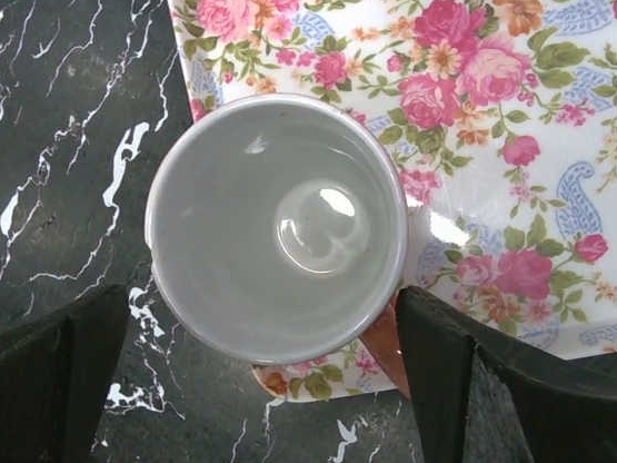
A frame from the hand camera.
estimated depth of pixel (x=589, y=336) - 22 cm
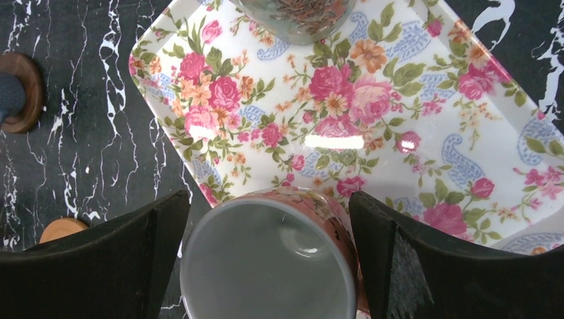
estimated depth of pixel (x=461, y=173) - 19 cm
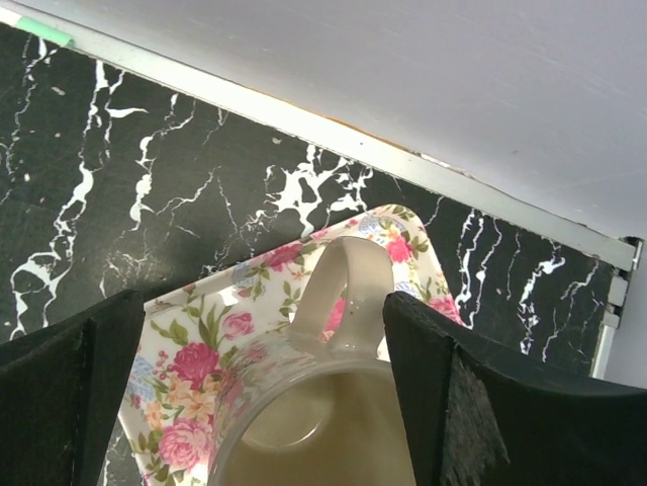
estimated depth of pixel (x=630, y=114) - 23 cm
